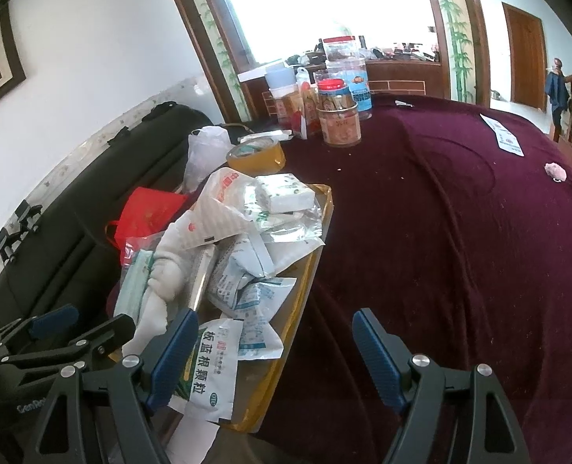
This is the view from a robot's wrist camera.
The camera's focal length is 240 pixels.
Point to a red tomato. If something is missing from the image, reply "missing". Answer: missing
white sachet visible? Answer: yes
